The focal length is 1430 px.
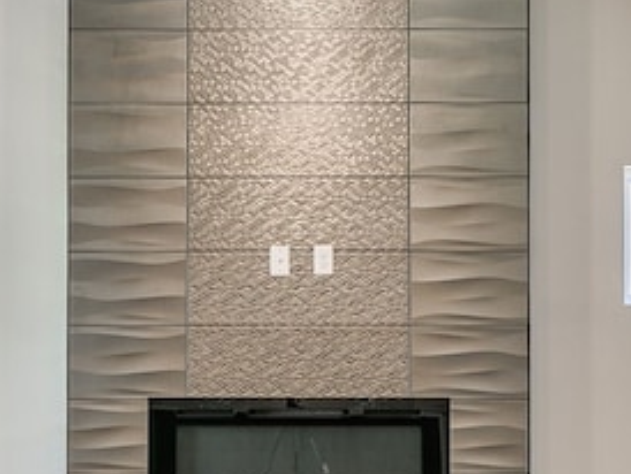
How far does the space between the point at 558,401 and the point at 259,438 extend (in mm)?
1195

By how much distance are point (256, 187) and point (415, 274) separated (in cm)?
69

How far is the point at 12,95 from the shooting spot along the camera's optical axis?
569 centimetres

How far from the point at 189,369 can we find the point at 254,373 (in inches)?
9.6

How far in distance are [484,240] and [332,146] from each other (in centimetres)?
68

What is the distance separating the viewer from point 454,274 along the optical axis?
5439mm

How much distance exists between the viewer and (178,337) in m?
5.41

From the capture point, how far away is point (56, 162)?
18.6 feet

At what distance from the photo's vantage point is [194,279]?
213 inches

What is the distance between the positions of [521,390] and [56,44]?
2278 millimetres

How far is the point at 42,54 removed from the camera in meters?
5.70

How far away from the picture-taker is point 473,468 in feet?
17.8

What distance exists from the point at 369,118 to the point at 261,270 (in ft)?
2.33

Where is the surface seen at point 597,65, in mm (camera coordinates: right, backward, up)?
(1129, -5736, 687)

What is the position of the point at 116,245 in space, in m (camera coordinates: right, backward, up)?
(-0.76, -5.42, -0.03)

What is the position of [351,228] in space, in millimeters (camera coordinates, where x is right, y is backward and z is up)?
(135, -5432, 31)

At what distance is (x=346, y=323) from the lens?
5422 mm

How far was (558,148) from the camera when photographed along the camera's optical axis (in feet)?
18.8
